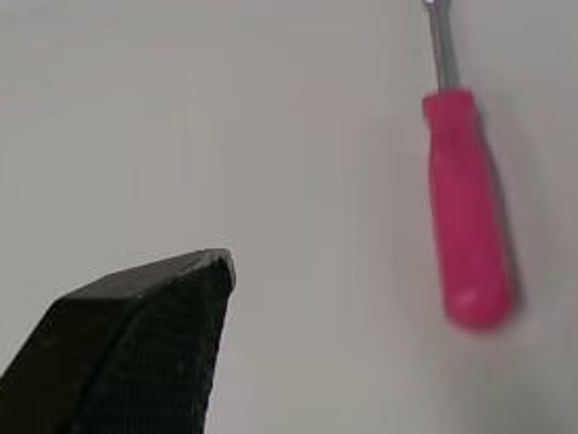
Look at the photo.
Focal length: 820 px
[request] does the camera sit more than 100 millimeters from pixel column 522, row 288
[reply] Yes.
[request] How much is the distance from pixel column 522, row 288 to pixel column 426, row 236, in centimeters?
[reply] 3 centimeters.
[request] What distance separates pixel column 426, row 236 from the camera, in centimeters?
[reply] 25 centimeters.
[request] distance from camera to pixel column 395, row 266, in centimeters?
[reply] 25 centimeters.
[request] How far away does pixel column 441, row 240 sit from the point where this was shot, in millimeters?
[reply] 242 millimeters.
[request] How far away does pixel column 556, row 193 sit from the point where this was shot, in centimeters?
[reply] 25 centimeters.
